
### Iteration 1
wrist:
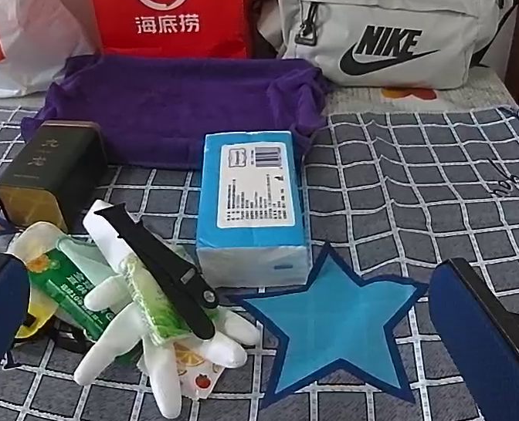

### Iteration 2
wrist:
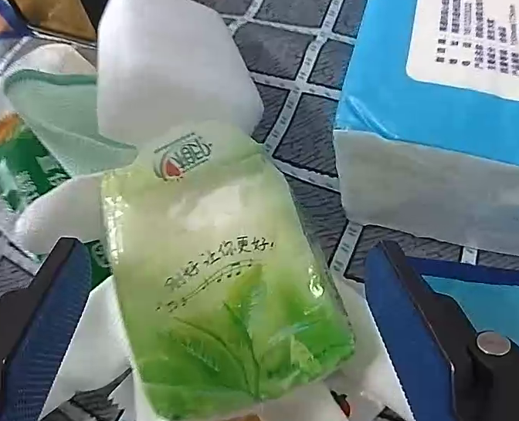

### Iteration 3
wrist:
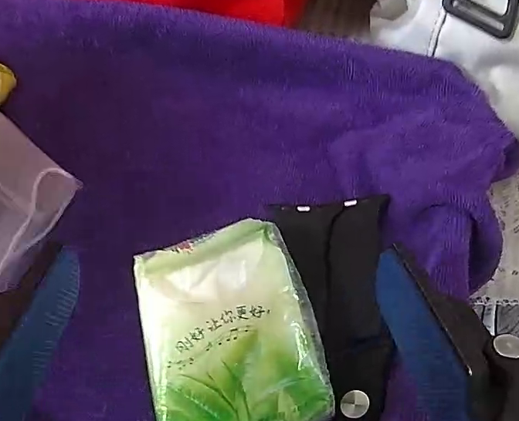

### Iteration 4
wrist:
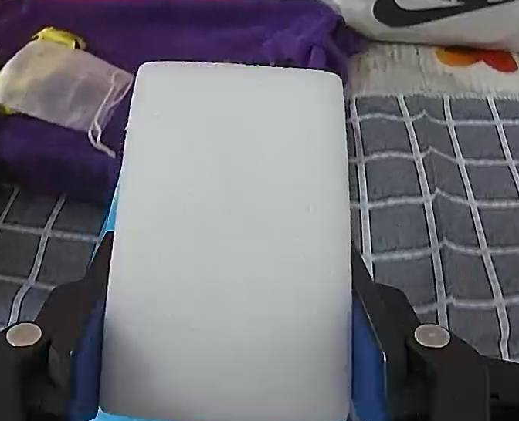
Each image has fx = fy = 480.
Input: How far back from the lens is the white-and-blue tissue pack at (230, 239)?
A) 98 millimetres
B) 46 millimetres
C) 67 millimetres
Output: A
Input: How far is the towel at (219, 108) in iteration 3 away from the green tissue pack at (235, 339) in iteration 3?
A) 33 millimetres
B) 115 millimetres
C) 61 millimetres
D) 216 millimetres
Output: B
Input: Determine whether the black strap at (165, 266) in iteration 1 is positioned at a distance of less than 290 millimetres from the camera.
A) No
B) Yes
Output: A
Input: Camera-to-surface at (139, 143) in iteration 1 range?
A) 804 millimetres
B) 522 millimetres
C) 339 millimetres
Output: B
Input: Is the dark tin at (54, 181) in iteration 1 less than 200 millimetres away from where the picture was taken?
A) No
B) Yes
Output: A
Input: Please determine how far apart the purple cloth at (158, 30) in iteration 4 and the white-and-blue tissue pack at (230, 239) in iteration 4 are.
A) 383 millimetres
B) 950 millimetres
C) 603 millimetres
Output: A
